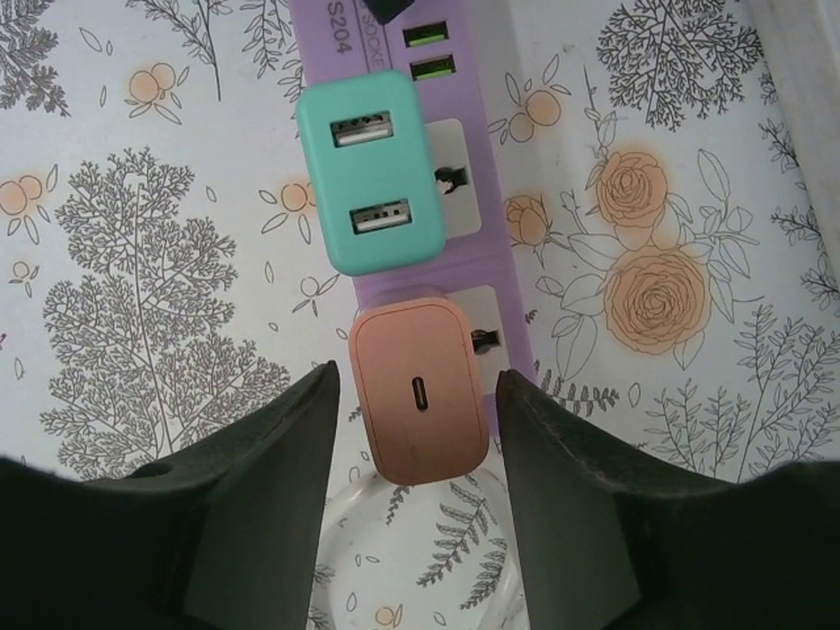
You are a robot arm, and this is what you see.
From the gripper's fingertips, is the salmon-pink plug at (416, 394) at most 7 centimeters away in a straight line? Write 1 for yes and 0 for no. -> 1
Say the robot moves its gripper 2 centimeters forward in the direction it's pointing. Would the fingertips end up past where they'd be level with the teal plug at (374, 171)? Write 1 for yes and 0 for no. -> 1
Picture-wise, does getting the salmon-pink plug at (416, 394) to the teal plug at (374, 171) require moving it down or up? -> Up
